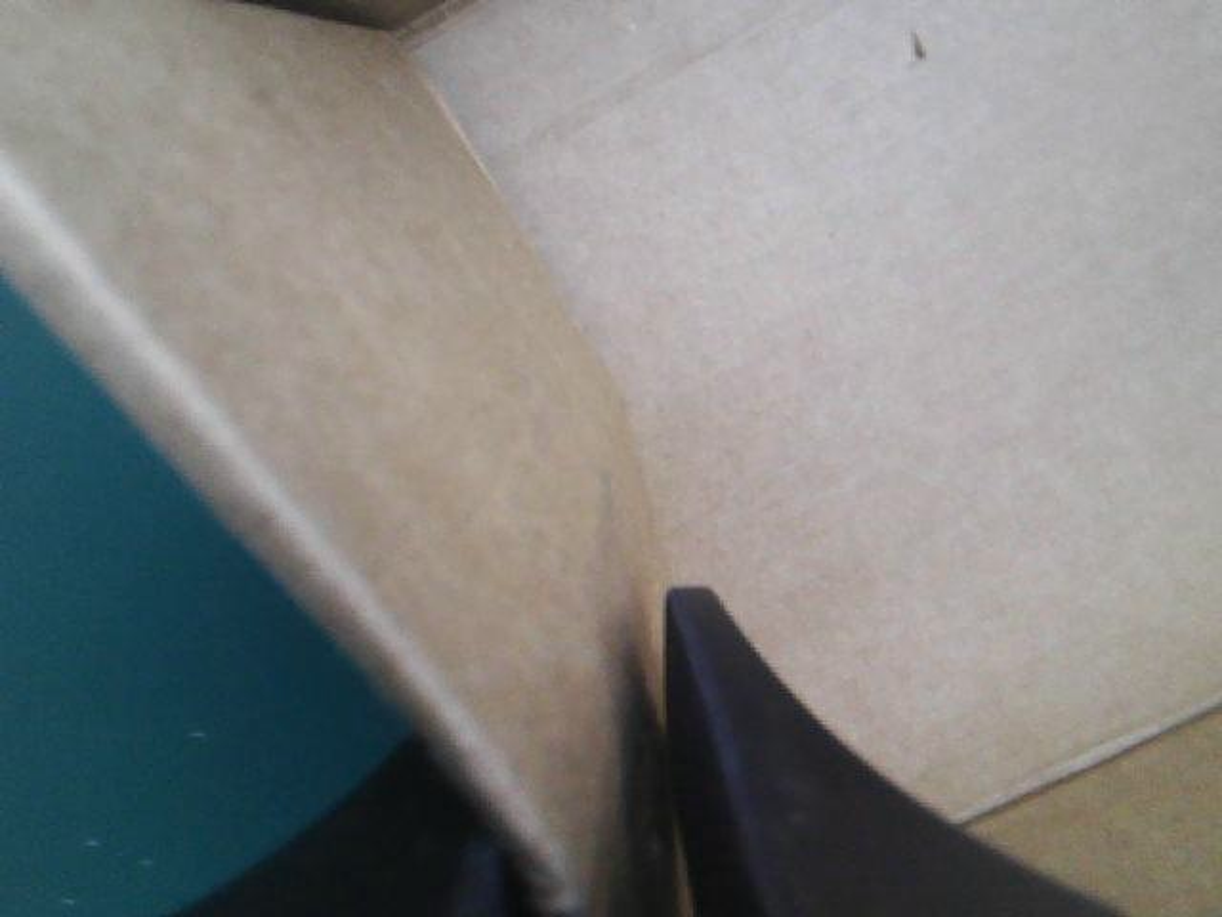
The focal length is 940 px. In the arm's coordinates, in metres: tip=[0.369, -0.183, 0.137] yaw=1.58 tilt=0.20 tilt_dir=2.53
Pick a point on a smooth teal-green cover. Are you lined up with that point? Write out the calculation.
Smooth teal-green cover: pixel (184, 721)
Where the gripper would land: (615, 659)
Offset right in the image ≈ -0.071 m
Offset up in the image ≈ -0.030 m
Image right, in the arm's axes = (cos(yaw), sin(yaw)) = (cos(1.58), sin(1.58)) = (-0.009, 1.000)
Image up, in the arm's axes = (-sin(yaw), cos(yaw)) = (-1.000, -0.009)
Move = offset right * image right + offset up * image up = -0.071 * (-0.009, 1.000) + (-0.030) * (-1.000, -0.009) = (0.031, -0.071) m
Goal = tip + move = (0.369, -0.183) + (0.031, -0.071) = (0.400, -0.254) m
Distance to move = sqrt(0.031^2 + (-0.071)^2) = 0.077 m
Lined up (within 0.02 m)? 0.077 >= 0.02, so no
